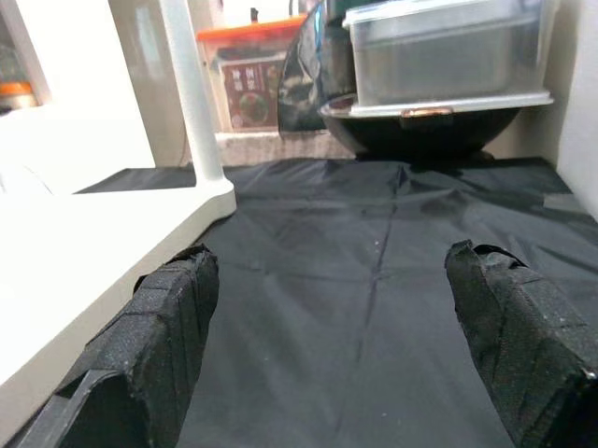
Prompt: Okay, how far behind pixel (561,26) does pixel (282,109) sit, in centimetres? Just the number.
Response: 49.1

Prompt: Pixel (234,103) vs pixel (540,18), which is nearer the lens?
Response: pixel (540,18)

Prompt: How far is pixel (287,77) from where the picture was taken, in centimetres? Just the number.
Response: 93.7

Prompt: the depth at pixel (462,96), in centimetres? Just the number.
Response: 51.4

